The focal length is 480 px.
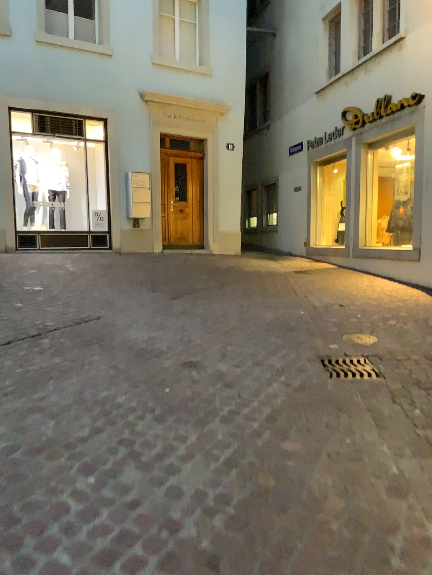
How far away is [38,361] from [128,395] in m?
0.87

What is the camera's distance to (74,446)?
7.46 ft

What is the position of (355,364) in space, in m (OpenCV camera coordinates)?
(1.08, 0.64, 3.67)

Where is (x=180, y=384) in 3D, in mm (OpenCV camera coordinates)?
(-230, 674, 3119)

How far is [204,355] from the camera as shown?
12.2 feet

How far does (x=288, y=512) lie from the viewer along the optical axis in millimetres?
1875

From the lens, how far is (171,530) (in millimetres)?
1752

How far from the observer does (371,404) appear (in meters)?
2.91

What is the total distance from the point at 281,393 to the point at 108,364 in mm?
1247

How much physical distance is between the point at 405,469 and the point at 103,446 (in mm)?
1430

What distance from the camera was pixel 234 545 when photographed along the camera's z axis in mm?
1693

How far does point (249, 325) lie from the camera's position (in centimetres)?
476

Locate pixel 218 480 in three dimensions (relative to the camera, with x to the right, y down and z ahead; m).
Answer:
(0.01, 0.86, 2.06)

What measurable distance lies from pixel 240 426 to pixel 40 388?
126cm

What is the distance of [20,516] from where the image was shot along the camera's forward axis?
178cm

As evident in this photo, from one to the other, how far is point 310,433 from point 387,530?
0.75 meters

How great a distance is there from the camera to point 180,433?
8.11 feet
